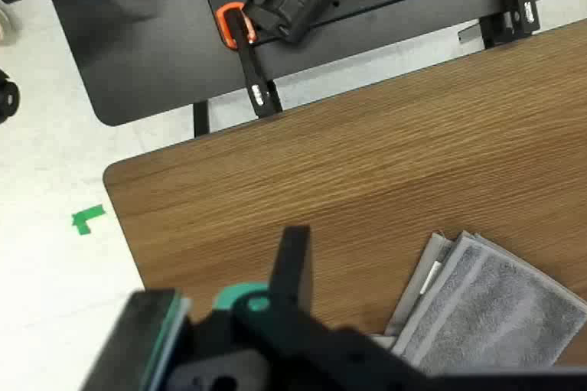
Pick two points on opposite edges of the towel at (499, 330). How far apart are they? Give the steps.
True span ≈ 19.0 cm
Edges: (409, 278), (554, 362)
Span in pixels = √((554 − 409)² + (362 − 278)²) = 168 px
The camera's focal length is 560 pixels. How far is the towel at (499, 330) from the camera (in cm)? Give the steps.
Distance = focal length × true span / span in pixels = 560 × 19.0 / 168 = 63.3 cm
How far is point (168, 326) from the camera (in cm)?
10.4
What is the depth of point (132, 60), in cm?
55.4
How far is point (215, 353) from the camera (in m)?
0.109
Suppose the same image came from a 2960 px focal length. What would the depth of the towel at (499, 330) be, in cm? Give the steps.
Distance = focal length × true span / span in pixels = 2960 × 19.0 / 168 = 334.8 cm
